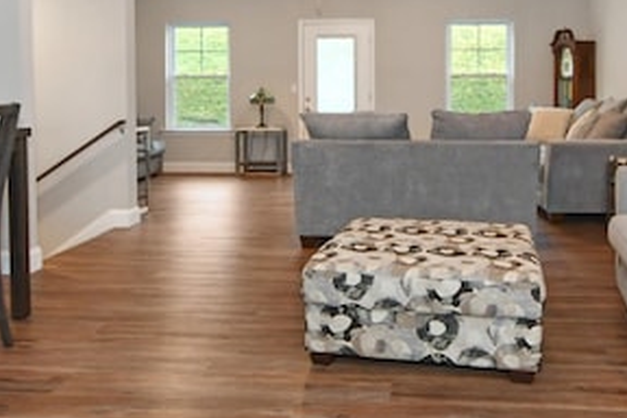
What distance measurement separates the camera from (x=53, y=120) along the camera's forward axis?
5031 millimetres

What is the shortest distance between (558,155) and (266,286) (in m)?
2.51

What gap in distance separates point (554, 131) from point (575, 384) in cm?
434

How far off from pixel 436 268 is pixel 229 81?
6.55 metres

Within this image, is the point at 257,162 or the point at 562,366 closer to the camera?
the point at 562,366

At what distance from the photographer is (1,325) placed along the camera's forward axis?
2.78 metres

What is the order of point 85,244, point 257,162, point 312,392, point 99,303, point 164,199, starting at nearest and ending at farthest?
1. point 312,392
2. point 99,303
3. point 85,244
4. point 164,199
5. point 257,162

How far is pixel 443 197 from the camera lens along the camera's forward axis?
13.0 ft

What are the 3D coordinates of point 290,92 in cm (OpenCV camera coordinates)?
(-28, -155, 831)

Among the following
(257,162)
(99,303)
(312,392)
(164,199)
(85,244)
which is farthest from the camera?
(257,162)

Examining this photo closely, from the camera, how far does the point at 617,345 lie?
2.66 meters

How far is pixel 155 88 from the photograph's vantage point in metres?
8.51

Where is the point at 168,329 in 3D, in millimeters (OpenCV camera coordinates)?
(-620, 505, 2968)

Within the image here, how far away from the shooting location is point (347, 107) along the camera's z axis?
832 cm

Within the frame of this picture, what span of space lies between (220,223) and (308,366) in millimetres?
2818

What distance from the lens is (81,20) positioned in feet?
15.8

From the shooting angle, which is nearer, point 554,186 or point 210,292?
point 210,292

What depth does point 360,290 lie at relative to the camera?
2398mm

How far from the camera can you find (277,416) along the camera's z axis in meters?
2.19

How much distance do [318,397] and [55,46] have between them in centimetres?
383

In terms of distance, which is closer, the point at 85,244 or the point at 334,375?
the point at 334,375

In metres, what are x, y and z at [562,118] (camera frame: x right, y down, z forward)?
(2.51, -0.91, 6.18)

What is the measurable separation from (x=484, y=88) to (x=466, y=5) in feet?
3.60
